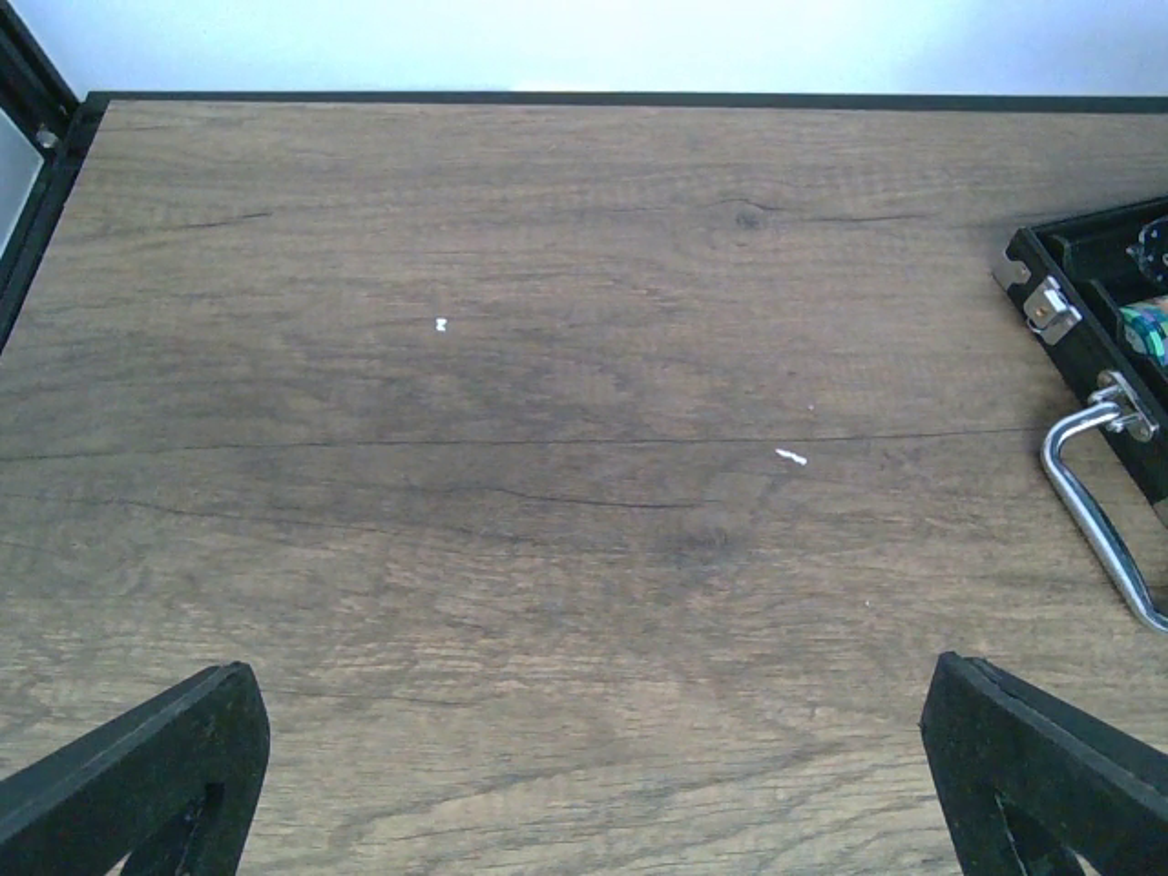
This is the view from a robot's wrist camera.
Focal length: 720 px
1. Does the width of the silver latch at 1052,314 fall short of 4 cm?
yes
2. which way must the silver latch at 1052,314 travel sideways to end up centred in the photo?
left
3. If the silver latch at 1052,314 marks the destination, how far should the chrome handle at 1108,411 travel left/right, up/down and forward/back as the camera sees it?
1.1 cm to the left / 4.7 cm up / 2.3 cm forward
